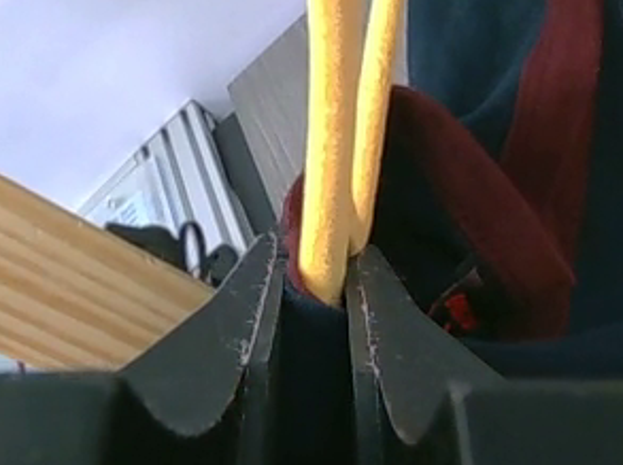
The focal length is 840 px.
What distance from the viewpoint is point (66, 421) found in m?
0.04

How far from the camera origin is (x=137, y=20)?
0.79m

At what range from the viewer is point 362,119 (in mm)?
145

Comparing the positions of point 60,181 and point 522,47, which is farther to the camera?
point 60,181

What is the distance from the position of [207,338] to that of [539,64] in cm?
12.9

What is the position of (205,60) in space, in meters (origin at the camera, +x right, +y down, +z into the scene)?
(-0.108, -0.176, 0.839)

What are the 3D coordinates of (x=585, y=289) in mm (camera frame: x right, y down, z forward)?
(65, 13, 197)

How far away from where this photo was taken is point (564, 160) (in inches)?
7.64

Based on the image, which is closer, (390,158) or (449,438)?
(449,438)

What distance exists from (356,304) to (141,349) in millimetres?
188

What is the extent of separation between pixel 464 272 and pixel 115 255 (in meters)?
0.13

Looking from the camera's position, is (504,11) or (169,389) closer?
(169,389)

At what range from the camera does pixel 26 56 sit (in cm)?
78.0

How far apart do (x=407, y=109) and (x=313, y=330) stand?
60mm

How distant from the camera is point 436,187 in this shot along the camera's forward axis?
0.17 metres

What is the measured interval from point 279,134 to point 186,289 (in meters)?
0.48

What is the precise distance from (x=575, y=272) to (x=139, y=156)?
74.4cm

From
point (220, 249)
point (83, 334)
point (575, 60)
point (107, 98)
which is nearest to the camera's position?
point (575, 60)

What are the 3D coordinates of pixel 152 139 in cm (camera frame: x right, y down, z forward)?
(-17.0, -10.1, 88.9)

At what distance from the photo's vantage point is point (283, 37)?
0.81 metres

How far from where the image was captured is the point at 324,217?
0.13 meters

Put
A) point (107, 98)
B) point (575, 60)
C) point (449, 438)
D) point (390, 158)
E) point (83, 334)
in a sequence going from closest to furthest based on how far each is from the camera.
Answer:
1. point (449, 438)
2. point (390, 158)
3. point (575, 60)
4. point (83, 334)
5. point (107, 98)

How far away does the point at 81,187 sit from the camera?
2.974 ft
